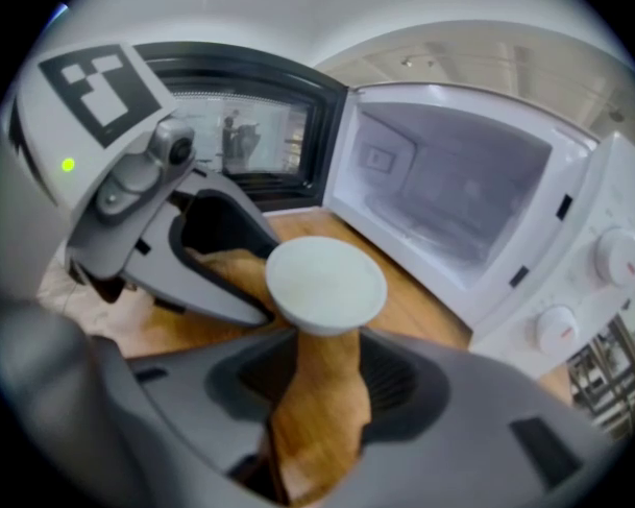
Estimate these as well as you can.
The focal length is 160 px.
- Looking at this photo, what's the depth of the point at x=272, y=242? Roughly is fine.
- 6 inches
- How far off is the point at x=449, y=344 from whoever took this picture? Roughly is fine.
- 5 inches
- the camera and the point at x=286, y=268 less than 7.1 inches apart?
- Yep
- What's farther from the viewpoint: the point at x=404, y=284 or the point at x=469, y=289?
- The point at x=404, y=284
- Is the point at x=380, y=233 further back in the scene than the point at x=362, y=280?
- Yep
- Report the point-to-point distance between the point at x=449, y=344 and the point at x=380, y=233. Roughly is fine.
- 7 inches
